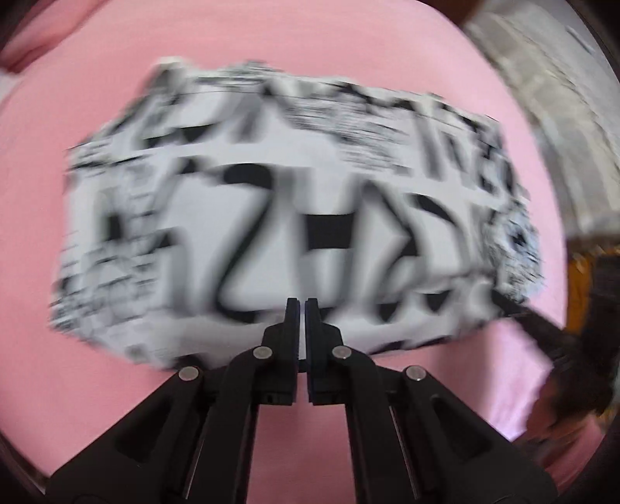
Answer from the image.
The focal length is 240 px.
Question: How far is the surface at (417, 171) from where the picture was taken?
Answer: 0.219 metres

Question: Depth estimate for the surface at (337, 216), please.
Answer: 0.191 metres

Question: Work out how far the surface at (229, 55) is from the camera's viewpoint.
Answer: 0.269 metres

